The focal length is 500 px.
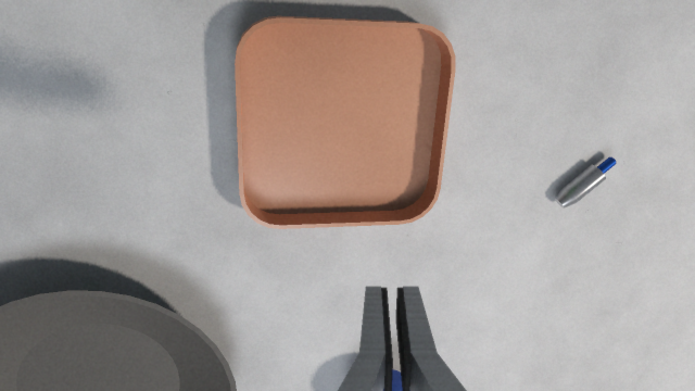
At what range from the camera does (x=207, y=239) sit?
26.4 cm

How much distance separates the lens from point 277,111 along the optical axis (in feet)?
0.794

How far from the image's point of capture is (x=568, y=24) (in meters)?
0.257

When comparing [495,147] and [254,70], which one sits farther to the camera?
[495,147]

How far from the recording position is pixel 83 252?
0.253 meters

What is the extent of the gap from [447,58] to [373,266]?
12.3 cm

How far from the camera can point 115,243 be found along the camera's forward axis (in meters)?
0.255

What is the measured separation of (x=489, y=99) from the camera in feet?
0.866

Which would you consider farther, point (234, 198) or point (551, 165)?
point (551, 165)

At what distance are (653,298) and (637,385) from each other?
0.078 meters

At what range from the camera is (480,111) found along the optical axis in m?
0.265

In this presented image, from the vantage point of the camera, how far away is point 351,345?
12.12 inches

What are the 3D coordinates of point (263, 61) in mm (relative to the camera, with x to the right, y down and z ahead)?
(-39, -62, 232)

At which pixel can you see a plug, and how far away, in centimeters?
(583, 184), 28.3 centimeters

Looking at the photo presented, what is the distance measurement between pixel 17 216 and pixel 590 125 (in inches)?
11.93

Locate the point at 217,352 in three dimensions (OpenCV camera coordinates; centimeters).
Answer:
(-6.8, 8.3, 26.3)

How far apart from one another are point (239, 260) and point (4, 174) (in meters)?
0.117

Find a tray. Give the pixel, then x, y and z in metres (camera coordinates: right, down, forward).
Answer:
(341,121), at (-0.003, -0.037, 0.250)
